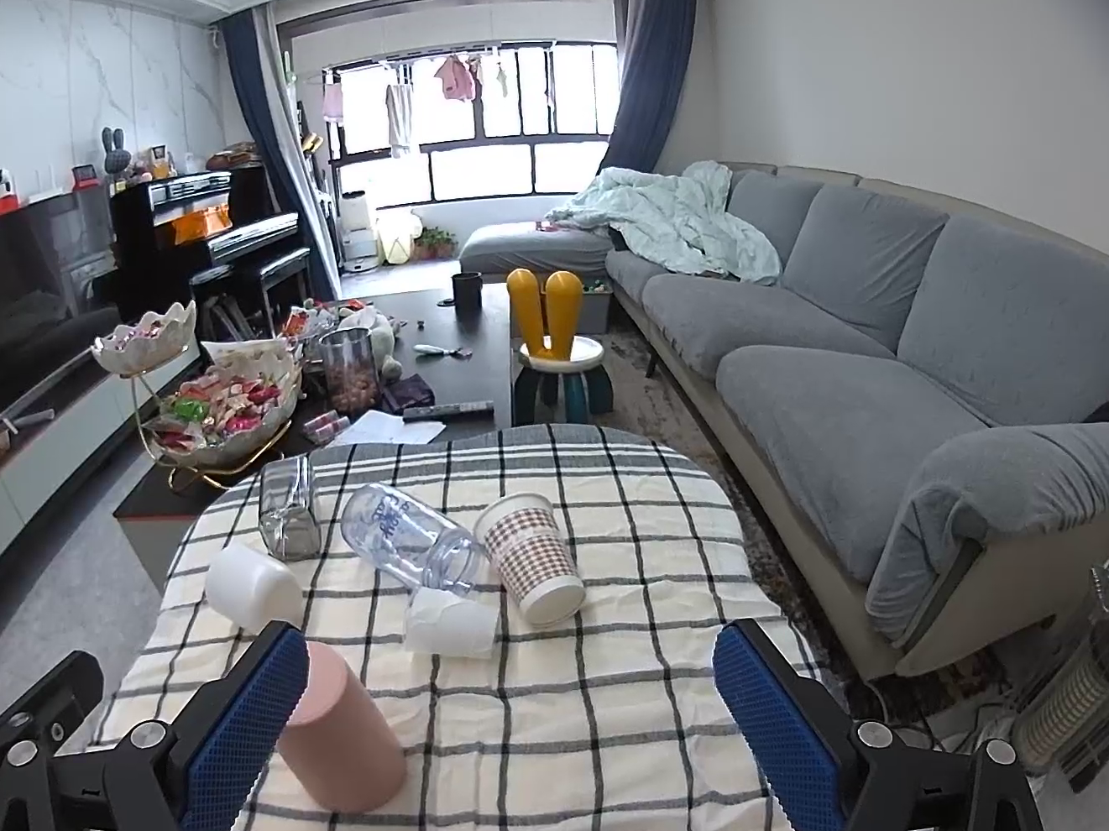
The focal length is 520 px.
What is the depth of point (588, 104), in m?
3.717
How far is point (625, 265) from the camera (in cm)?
202.9
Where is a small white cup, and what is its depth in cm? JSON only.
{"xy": [248, 587], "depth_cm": 37.1}
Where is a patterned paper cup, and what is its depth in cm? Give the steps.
Position in the image: (519, 534)
Endpoints: (501, 499), (570, 616)
Apparent span = √((570 − 501)² + (616 − 499)²) = 136 px
Actual span ≈ 11.0 cm
Distance from the camera = focal length × actual span ÷ apparent span = 520 × 11.0 ÷ 136 = 42.1 cm
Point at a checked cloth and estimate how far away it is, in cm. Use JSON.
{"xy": [584, 826], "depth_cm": 26.1}
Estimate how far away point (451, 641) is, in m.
0.362
